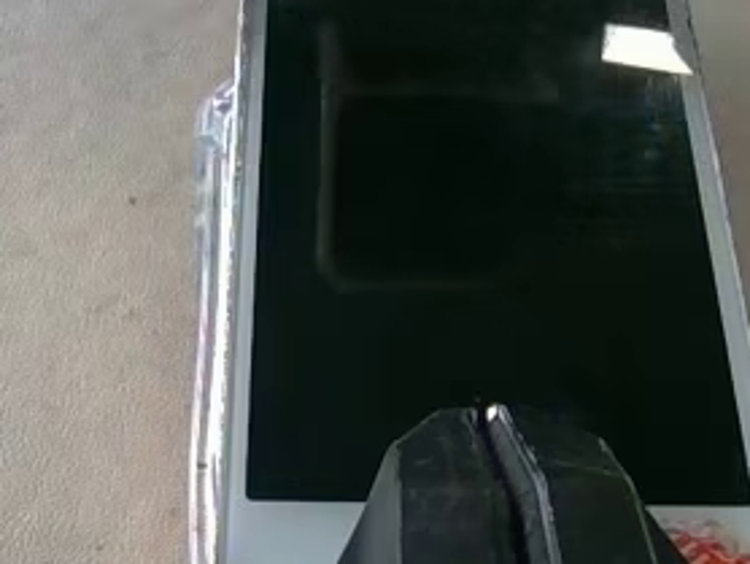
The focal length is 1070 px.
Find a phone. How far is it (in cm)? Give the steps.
Location: (478, 217)
Edge pixels: (234, 234), (724, 212)
Apparent span = sqrt((724 - 234)^2 + (234 - 212)^2) = 490 px
Actual span: about 5.7 cm
Depth = focal length * actual span / apparent span = 1070 * 5.7 / 490 = 12.4 cm
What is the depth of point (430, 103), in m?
0.127
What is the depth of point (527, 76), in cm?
13.1
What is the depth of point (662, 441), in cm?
10.9
